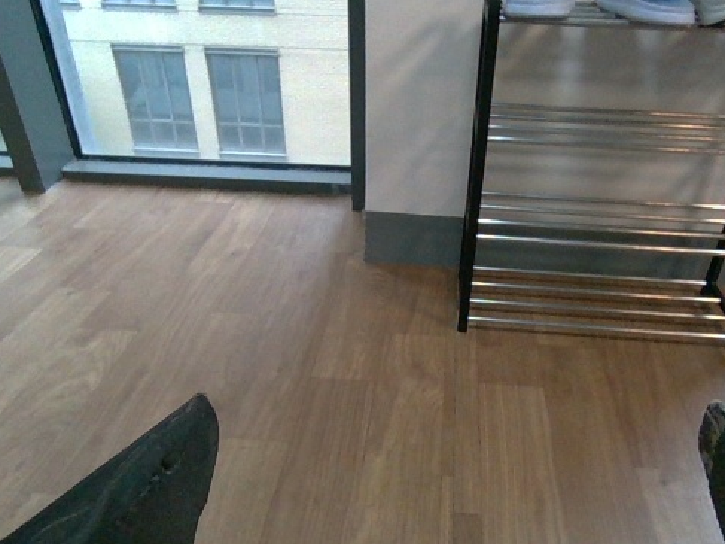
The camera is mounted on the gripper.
The z-distance from the camera to the pale blue slides at column 639, row 3 is thirty inches.
The camera is separated from point column 684, row 215 by forty-four inches.
In the real scene, the pale blue slides at column 639, row 3 and point column 131, row 184 are separated by fifty-one inches, point to point.
